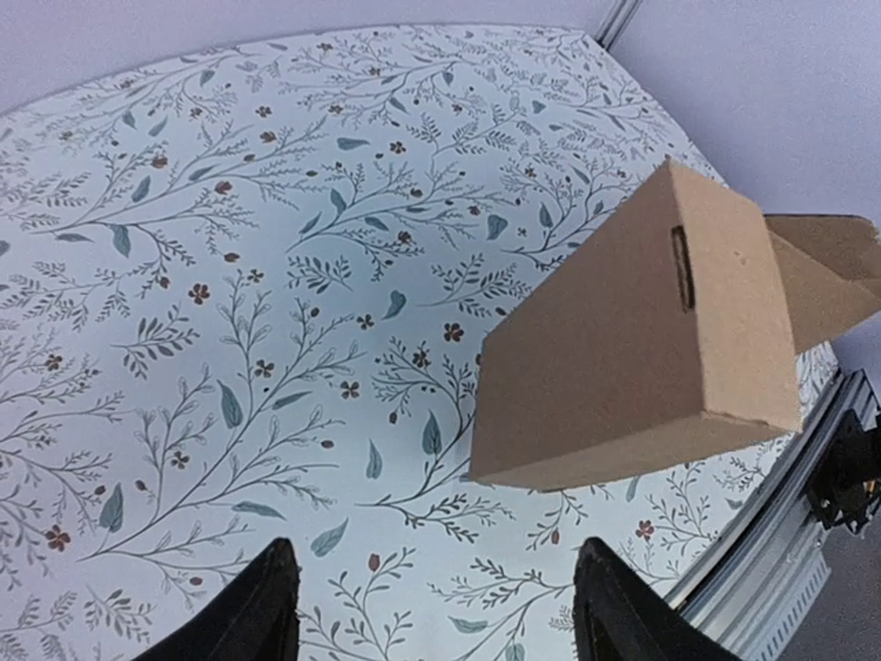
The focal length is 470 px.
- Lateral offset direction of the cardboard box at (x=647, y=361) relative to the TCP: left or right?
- right
